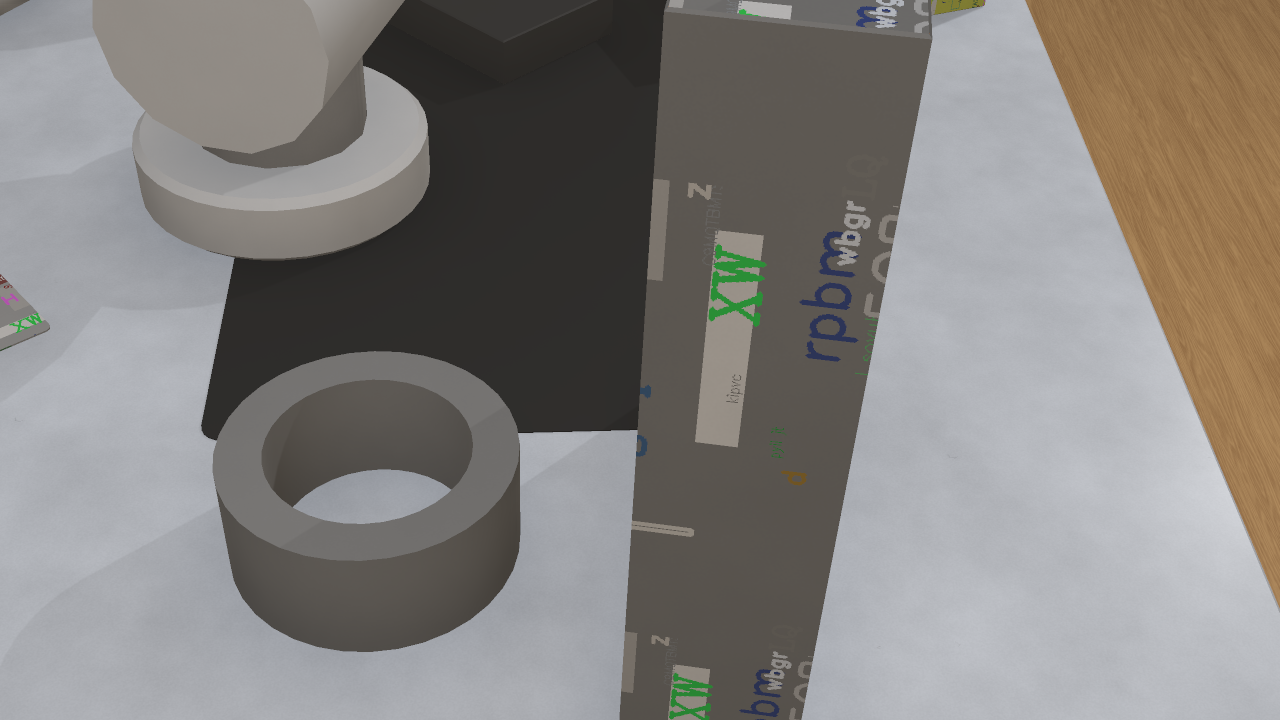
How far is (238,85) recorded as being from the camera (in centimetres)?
65.2

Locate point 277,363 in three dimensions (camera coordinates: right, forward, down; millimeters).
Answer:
(-158, 647, 2)

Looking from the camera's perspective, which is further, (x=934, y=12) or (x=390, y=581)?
(x=934, y=12)

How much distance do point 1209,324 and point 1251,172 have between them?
0.407 metres

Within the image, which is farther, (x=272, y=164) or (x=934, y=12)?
(x=934, y=12)

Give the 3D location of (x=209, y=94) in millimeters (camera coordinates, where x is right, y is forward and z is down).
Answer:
(-191, 658, -118)

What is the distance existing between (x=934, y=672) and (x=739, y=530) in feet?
0.526

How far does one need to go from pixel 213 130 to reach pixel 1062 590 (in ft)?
1.362

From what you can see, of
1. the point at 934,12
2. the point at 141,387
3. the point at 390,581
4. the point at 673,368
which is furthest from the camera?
the point at 934,12

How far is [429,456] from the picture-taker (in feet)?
1.939

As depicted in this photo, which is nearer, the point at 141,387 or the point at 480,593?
the point at 480,593

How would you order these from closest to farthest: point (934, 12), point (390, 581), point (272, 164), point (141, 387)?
point (390, 581) < point (141, 387) < point (272, 164) < point (934, 12)

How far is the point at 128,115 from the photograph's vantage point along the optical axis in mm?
797

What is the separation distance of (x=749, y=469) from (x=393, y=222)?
37.0cm

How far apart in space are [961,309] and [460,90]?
0.311 meters

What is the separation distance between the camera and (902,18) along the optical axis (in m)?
0.316

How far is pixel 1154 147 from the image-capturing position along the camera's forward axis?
7.338 feet

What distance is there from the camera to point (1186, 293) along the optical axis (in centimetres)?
195.6

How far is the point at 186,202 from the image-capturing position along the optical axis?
687 millimetres

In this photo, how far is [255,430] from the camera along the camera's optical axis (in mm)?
546

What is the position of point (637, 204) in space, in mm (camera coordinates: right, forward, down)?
(-1, 754, -79)

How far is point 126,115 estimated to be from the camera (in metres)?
0.797

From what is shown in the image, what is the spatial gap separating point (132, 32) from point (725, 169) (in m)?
0.403
